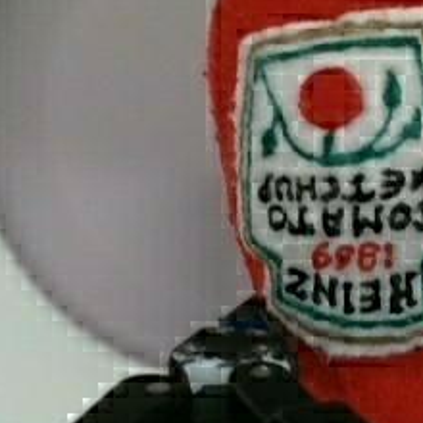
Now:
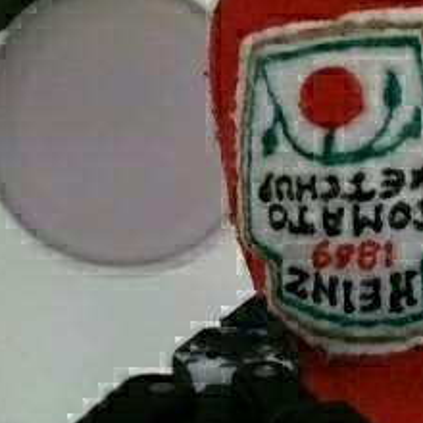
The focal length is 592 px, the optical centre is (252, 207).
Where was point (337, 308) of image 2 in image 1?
moved
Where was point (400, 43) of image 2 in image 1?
moved
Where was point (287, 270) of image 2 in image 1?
moved
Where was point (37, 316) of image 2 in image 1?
out of view
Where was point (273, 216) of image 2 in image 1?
moved
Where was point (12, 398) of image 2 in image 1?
out of view
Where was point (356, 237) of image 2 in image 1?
moved
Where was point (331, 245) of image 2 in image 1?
moved
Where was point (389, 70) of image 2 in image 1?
moved
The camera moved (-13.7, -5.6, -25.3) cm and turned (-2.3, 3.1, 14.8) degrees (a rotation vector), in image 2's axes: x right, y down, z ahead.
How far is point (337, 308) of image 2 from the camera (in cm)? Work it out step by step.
In image 1: it moved, so can't triangulate
Estimated depth ≈ 14.0 cm
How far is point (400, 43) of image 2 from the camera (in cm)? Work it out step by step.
In image 1: it moved, so can't triangulate
Estimated depth ≈ 13.6 cm
